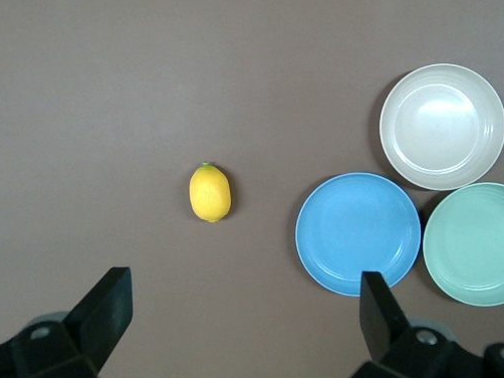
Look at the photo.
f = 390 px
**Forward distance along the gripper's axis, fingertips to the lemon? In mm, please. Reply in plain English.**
Around 419 millimeters to go.

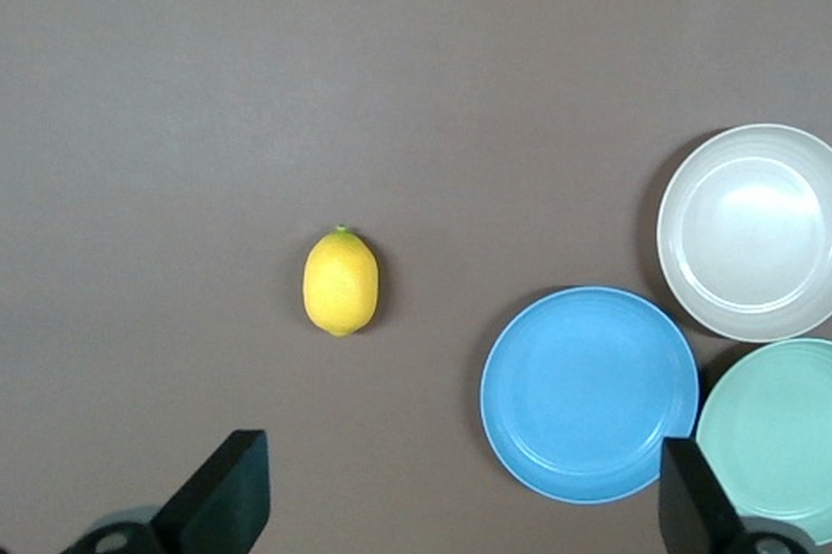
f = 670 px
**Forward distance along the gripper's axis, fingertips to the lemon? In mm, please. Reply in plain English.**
Around 387 millimeters to go.

